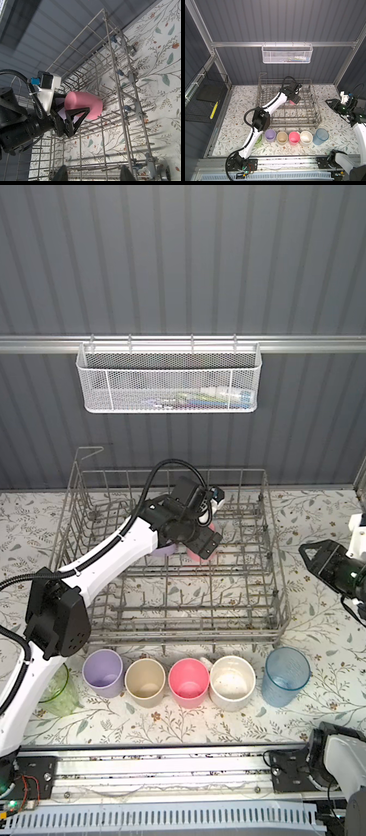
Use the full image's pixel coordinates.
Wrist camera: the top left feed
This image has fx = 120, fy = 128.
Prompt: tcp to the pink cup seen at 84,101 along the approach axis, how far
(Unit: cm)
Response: 25.1

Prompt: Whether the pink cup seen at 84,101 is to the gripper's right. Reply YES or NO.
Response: NO

